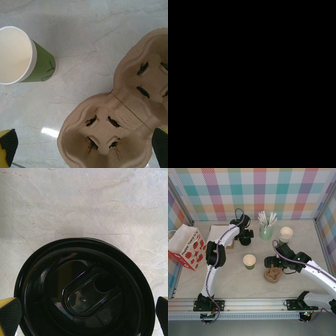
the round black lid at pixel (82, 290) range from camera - 0.105 meters
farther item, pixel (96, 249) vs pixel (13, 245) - Pixel (13, 245)
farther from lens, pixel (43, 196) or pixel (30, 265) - Pixel (43, 196)
